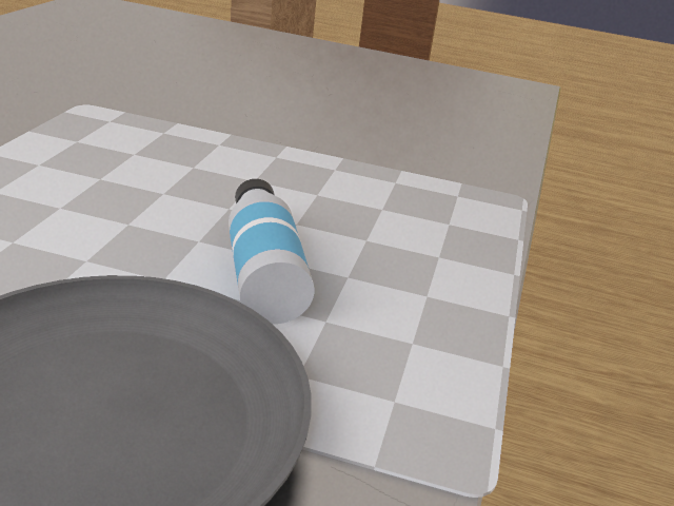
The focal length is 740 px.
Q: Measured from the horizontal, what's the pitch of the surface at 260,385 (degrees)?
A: 21
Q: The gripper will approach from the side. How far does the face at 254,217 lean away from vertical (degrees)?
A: 67
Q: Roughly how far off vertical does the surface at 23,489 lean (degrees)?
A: 90
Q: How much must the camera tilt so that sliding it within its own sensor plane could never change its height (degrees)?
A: 59
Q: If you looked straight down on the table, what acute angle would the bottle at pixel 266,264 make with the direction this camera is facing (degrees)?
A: 15
